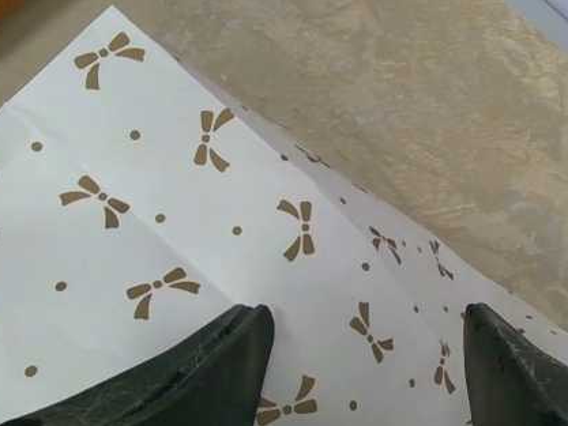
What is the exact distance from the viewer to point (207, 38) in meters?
0.254

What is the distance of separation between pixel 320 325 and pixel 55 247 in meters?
0.070

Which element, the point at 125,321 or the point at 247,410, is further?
the point at 125,321

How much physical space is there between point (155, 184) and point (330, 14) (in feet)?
0.456

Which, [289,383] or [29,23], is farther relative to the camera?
[29,23]

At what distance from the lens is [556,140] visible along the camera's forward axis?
0.856 ft

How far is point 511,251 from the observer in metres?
0.251

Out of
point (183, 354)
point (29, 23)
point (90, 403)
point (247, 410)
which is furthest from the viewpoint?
point (29, 23)

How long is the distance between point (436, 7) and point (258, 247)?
17.1 cm

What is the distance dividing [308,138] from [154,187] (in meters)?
0.104

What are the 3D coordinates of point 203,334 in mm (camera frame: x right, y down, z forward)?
(-15, 24, 121)

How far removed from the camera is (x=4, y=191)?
0.166 m

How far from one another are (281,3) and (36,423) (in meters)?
0.216

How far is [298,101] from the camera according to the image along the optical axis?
25.3 centimetres

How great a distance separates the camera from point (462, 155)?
0.839 ft

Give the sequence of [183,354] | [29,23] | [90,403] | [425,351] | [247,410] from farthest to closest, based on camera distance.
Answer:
[29,23], [425,351], [247,410], [183,354], [90,403]

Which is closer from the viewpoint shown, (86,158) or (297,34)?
(86,158)

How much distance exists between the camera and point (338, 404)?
147 mm

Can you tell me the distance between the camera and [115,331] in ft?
0.507

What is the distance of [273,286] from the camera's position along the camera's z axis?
0.497ft

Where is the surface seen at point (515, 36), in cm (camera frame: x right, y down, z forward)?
(11.1, -8.5, 26.7)

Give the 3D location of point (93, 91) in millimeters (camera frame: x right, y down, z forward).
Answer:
(-49, -32, 167)

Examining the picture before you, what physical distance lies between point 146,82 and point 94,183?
30 millimetres
